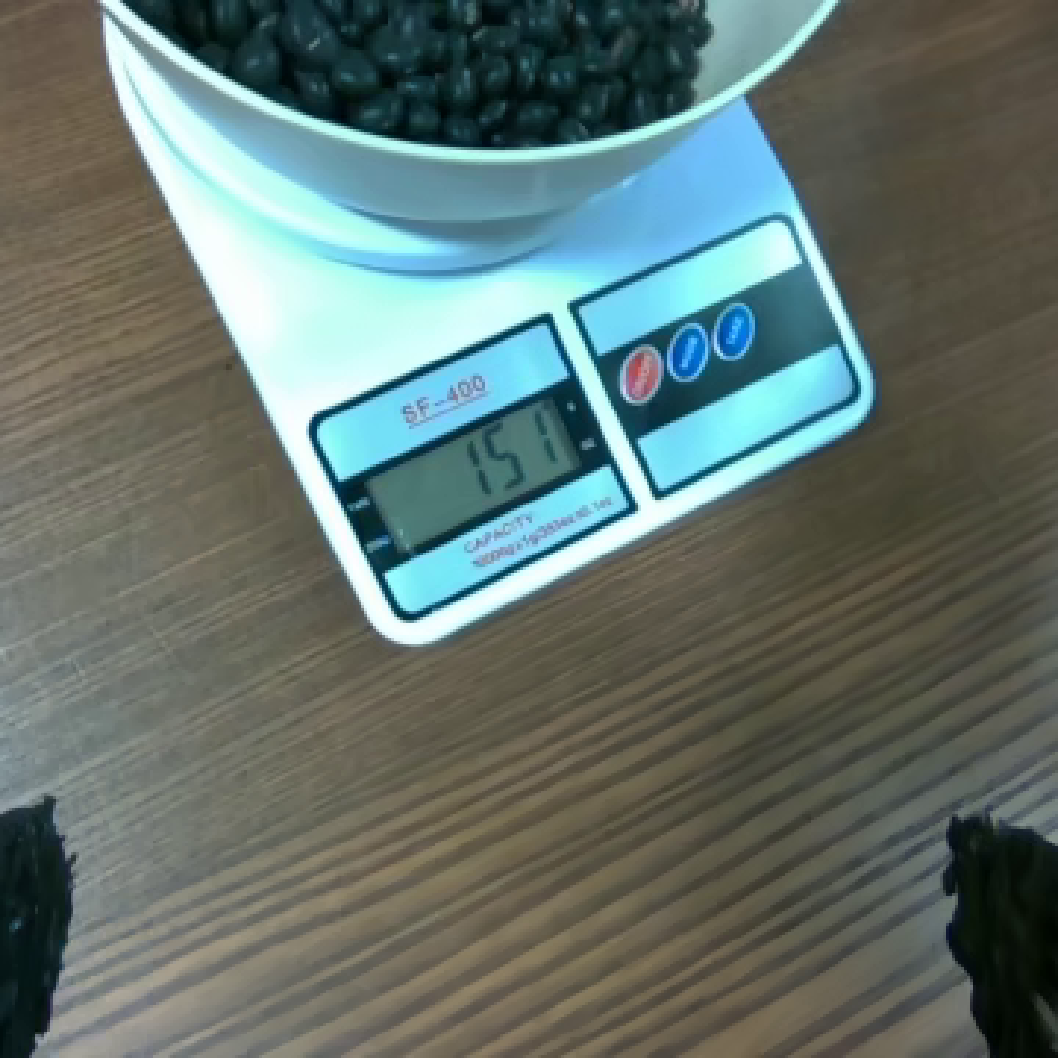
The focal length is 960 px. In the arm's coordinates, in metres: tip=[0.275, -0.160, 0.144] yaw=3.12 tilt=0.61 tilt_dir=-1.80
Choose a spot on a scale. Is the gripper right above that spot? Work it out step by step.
Scale: pixel (539, 377)
Going straight down, the gripper lands at: (442, 740)
Offset right in the picture: about 0.021 m
Offset up in the picture: about 0.092 m
Picture right, in the arm's axes = (cos(yaw), sin(yaw)) = (cos(3.12), sin(3.12)) = (-1.000, 0.022)
Picture up, in the arm's axes = (-sin(yaw), cos(yaw)) = (-0.022, -1.000)
Move = offset right * picture right + offset up * picture up = 0.021 * (-1.000, 0.022) + 0.092 * (-0.022, -1.000) = (-0.023, -0.092) m
Target = tip + move = (0.275, -0.160) + (-0.023, -0.092) = (0.252, -0.252) m
Length of the move = sqrt((-0.023)^2 + (-0.092)^2) = 0.095 m
Lined up (within 0.02 m)? 0.095 >= 0.02, so no
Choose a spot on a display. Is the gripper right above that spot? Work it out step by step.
Display: pixel (501, 459)
Going straight down, the gripper lands at: (442, 740)
Offset right in the picture: about 0.011 m
Offset up in the picture: about 0.071 m
Picture right, in the arm's axes = (cos(yaw), sin(yaw)) = (cos(3.12), sin(3.12)) = (-1.000, 0.022)
Picture up, in the arm's axes = (-sin(yaw), cos(yaw)) = (-0.022, -1.000)
Move = offset right * picture right + offset up * picture up = 0.011 * (-1.000, 0.022) + 0.071 * (-0.022, -1.000) = (-0.013, -0.071) m
Target = tip + move = (0.275, -0.160) + (-0.013, -0.071) = (0.262, -0.231) m
Length of the move = sqrt((-0.013)^2 + (-0.071)^2) = 0.072 m
Lined up (within 0.02 m)? 0.072 >= 0.02, so no
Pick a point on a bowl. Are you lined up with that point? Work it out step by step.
Bowl: pixel (395, 177)
Going straight down, the gripper lands at: (442, 740)
Offset right in the picture: about -0.016 m
Offset up in the picture: about 0.105 m
Picture right, in the arm's axes = (cos(yaw), sin(yaw)) = (cos(3.12), sin(3.12)) = (-1.000, 0.022)
Picture up, in the arm's axes = (-sin(yaw), cos(yaw)) = (-0.022, -1.000)
Move = offset right * picture right + offset up * picture up = -0.016 * (-1.000, 0.022) + 0.105 * (-0.022, -1.000) = (0.014, -0.105) m
Target = tip + move = (0.275, -0.160) + (0.014, -0.105) = (0.289, -0.265) m
Length of the move = sqrt(0.014^2 + (-0.105)^2) = 0.106 m
Lined up (within 0.02 m)? 0.106 >= 0.02, so no
